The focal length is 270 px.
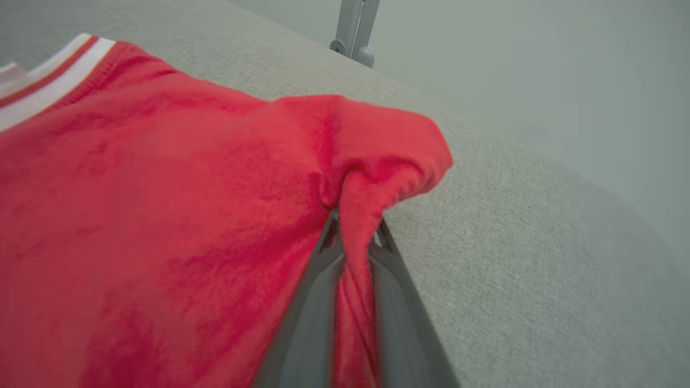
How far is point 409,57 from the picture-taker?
53.8 cm

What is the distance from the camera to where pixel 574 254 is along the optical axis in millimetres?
187

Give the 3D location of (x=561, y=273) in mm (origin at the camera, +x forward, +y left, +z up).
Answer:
(172, -144, -53)

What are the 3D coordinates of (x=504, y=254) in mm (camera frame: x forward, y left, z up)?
(169, -103, -39)

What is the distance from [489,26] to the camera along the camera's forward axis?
1.442 feet

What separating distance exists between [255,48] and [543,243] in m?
0.282

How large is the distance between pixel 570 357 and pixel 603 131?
50.7 centimetres

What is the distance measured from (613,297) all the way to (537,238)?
0.064 m

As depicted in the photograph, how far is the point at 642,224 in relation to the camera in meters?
0.245

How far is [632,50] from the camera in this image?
0.371 metres

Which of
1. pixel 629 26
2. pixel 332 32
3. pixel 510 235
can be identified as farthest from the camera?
pixel 332 32

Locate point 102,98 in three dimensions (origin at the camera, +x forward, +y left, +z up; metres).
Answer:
(0.128, 0.120, 0.048)

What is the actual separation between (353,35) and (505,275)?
0.553m

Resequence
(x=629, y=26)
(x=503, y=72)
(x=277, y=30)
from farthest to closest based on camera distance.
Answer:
(x=503, y=72) → (x=629, y=26) → (x=277, y=30)

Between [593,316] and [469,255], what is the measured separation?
3.50 inches

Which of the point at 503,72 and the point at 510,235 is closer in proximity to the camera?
the point at 510,235

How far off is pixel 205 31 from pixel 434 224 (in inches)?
10.16

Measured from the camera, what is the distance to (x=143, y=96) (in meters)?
0.133

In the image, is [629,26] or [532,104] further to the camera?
[532,104]

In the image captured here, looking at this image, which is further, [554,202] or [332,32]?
[332,32]

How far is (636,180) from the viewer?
48.0cm

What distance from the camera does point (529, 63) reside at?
1.466 feet

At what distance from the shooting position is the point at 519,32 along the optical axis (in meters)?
0.425
